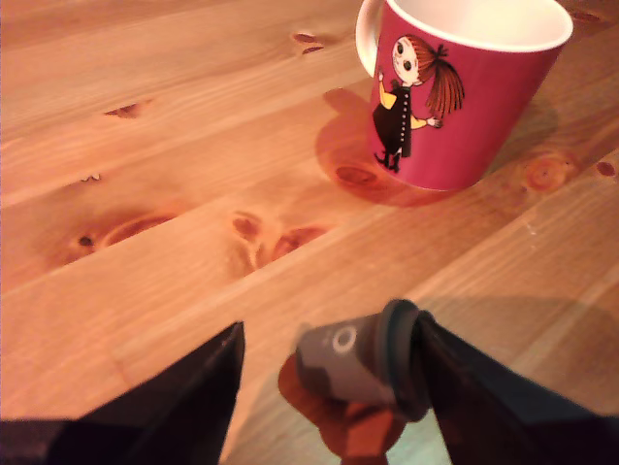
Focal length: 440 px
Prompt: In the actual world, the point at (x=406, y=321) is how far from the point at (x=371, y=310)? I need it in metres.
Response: About 0.058 m

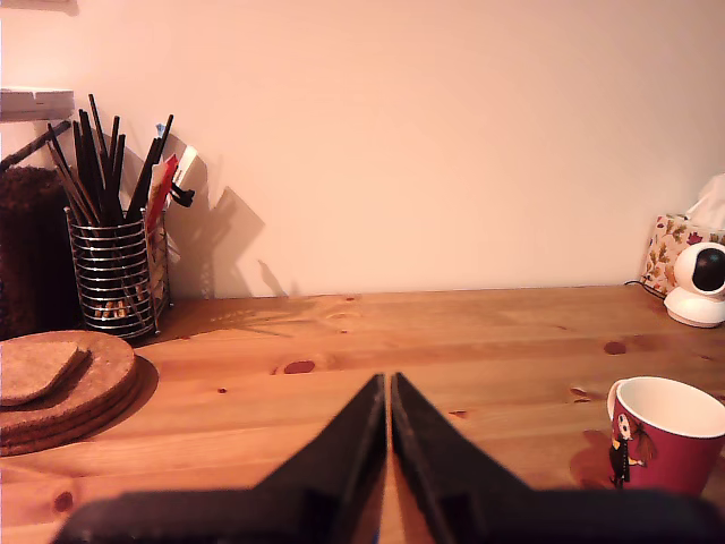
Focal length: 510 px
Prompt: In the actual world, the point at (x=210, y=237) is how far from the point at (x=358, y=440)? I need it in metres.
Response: About 0.692 m

